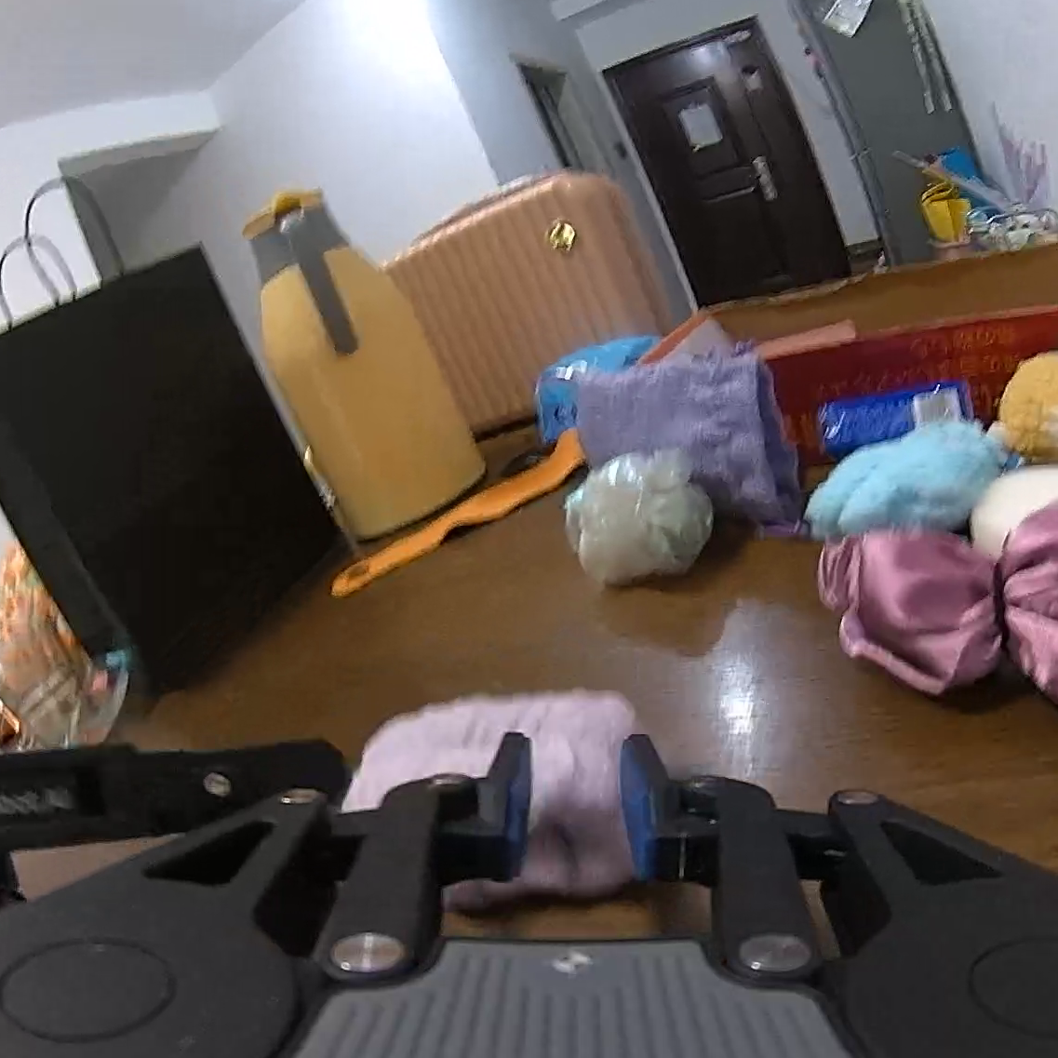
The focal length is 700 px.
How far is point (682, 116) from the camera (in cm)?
385.1
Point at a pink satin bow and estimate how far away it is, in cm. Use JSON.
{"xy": [1011, 600], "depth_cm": 17.1}
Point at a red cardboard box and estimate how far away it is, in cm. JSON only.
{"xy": [945, 354], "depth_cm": 30.5}
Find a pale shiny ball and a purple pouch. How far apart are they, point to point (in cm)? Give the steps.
Pale shiny ball: pixel (638, 516), depth ~ 31.3 cm
Purple pouch: pixel (685, 423), depth ~ 33.0 cm
Difference across the image ~ 5.4 cm
Depth difference = 33.0 - 31.3 = 1.7 cm
Straight-line distance = sqrt(difference across the image**2 + depth difference**2) = sqrt(5.4**2 + 1.7**2) = 5.7 cm
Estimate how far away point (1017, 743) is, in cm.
16.6
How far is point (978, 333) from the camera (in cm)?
29.1
